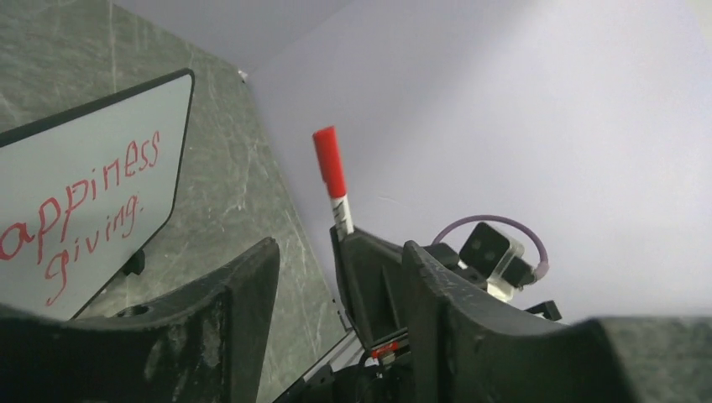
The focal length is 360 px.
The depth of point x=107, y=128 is 28 centimetres.
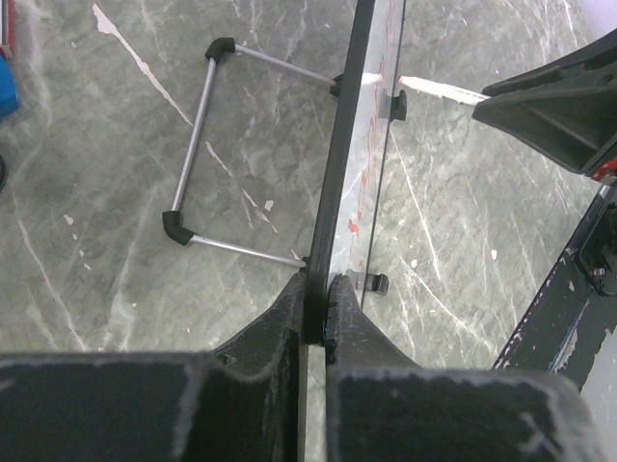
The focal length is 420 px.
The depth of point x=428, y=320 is 36 centimetres.
